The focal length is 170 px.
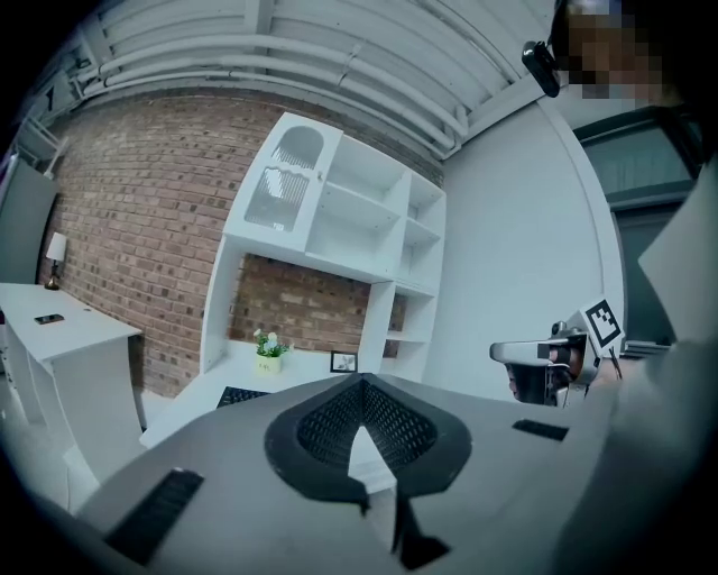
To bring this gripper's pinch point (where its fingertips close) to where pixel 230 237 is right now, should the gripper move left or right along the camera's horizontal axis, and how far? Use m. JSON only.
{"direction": "left", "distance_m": 0.476}

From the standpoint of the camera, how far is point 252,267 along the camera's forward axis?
30.85 inches

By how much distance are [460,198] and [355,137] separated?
1005 millimetres

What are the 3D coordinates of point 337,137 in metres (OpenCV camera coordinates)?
(-0.110, -0.706, 0.634)

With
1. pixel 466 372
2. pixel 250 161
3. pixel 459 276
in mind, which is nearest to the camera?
pixel 250 161

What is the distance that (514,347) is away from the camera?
173 mm

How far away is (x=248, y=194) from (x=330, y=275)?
570 millimetres

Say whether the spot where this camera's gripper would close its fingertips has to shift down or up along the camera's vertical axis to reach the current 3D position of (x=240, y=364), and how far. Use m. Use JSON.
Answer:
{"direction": "down", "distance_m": 0.283}

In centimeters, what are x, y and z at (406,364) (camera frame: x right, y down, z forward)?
(26.8, 44.6, 91.9)

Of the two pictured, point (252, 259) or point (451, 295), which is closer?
point (252, 259)

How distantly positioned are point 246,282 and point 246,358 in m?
0.378

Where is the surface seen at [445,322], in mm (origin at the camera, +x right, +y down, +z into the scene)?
(673, 275, 1239)

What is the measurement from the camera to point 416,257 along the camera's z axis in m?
1.047

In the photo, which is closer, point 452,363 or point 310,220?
point 310,220

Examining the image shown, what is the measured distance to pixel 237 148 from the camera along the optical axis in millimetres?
718

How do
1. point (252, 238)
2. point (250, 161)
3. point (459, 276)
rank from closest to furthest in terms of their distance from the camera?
point (252, 238) < point (250, 161) < point (459, 276)

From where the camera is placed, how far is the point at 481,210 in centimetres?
105.3

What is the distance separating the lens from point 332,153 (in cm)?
62.5

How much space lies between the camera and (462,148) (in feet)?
4.063

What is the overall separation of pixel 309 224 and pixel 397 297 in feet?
2.422

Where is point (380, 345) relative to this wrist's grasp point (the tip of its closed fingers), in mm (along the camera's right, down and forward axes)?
(83, 205, 626)

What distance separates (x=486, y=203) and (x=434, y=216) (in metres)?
0.509

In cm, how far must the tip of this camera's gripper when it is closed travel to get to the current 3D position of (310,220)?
60.0

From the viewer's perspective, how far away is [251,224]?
510mm

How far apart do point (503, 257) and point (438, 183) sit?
0.946 m

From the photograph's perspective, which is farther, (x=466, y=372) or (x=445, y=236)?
(x=445, y=236)

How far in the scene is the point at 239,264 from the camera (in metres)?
0.700
